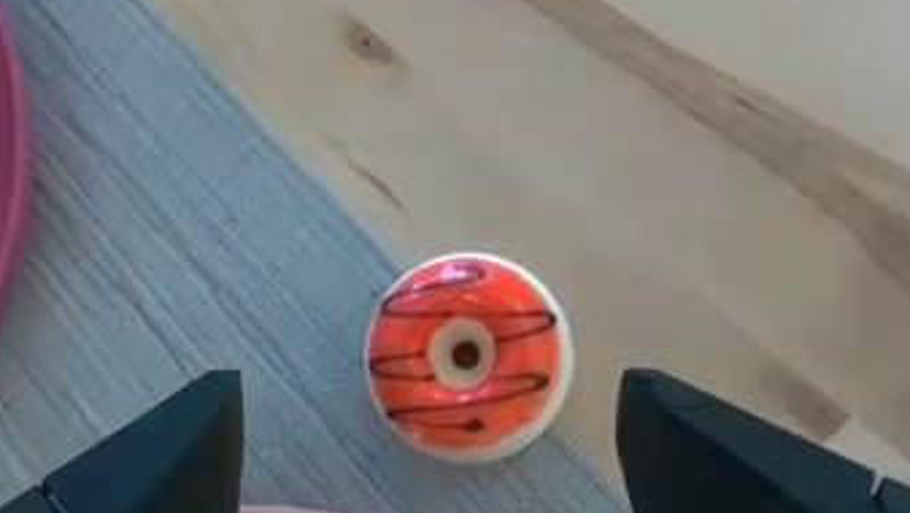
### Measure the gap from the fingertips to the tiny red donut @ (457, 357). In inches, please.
approx. 4.2 in

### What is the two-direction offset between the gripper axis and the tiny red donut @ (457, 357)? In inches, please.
right by 0.5 in, down by 1.5 in

